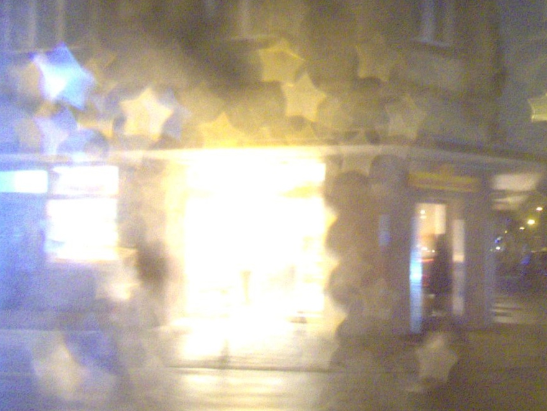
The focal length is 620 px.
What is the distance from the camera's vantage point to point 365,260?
33.7 feet

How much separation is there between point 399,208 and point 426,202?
99cm

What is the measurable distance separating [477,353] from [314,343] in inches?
107

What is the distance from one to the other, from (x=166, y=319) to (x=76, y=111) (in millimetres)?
4264

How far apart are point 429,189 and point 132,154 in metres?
5.05

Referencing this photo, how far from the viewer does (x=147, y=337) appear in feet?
34.7

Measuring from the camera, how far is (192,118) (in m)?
11.6

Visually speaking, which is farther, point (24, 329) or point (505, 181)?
point (505, 181)

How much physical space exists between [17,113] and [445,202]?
27.6 ft

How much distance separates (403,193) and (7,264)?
7676 millimetres

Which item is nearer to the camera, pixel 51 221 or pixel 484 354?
pixel 484 354

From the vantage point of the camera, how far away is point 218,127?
1147cm

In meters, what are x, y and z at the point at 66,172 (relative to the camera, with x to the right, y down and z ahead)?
(-4.08, -0.63, 13.11)

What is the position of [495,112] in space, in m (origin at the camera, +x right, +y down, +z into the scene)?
(4.39, -1.79, 11.95)

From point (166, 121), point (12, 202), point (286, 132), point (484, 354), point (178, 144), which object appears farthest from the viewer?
point (12, 202)

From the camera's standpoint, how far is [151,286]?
11510 millimetres

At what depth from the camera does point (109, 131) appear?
1218cm

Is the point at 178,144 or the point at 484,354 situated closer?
the point at 484,354

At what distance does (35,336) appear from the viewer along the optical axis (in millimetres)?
11199

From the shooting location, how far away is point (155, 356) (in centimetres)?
1150

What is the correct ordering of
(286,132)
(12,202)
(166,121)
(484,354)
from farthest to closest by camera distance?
(12,202) → (166,121) → (286,132) → (484,354)

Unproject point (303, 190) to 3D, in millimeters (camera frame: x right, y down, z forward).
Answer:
(571, -269, 11322)

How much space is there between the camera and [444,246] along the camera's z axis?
9471mm
